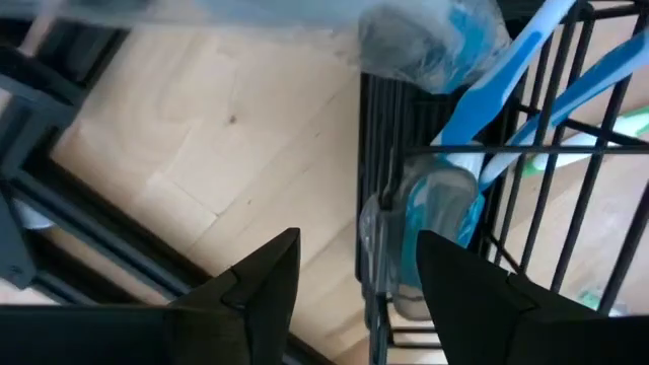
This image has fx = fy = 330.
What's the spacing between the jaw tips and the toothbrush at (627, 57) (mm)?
Around 90 millimetres to the toothbrush at (627, 57).
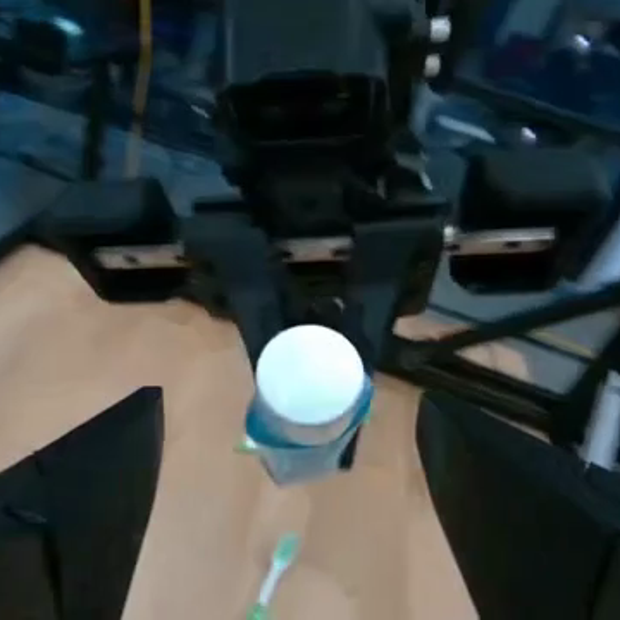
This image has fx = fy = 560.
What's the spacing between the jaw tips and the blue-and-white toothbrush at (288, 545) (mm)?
Around 393 millimetres to the blue-and-white toothbrush at (288, 545).
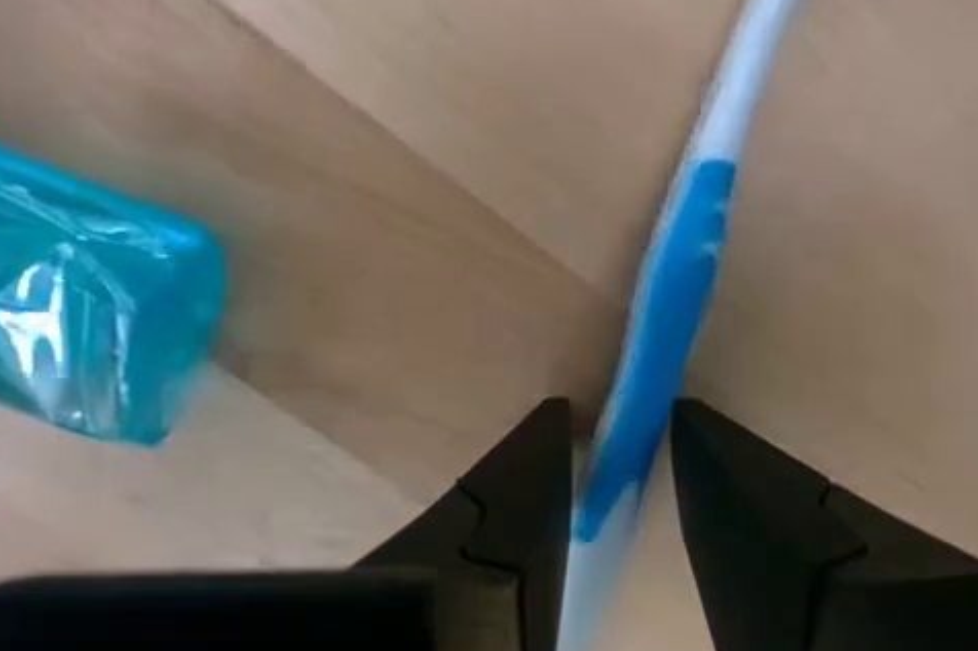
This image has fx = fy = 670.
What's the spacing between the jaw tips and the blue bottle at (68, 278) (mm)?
Around 83 millimetres to the blue bottle at (68, 278).
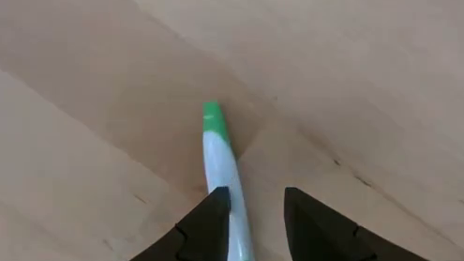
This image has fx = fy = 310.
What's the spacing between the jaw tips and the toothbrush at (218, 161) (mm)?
Around 21 millimetres to the toothbrush at (218, 161).
